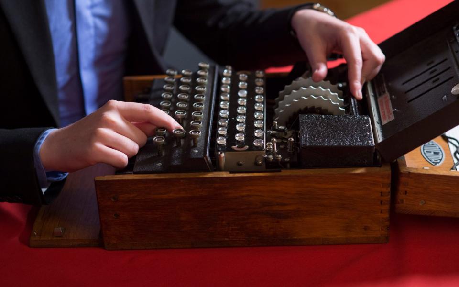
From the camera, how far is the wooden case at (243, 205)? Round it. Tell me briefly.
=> 91cm or so.
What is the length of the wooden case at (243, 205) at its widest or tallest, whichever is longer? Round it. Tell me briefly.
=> Estimated 33cm.
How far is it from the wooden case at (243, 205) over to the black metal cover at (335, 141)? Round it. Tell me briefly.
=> Roughly 13cm in a straight line.
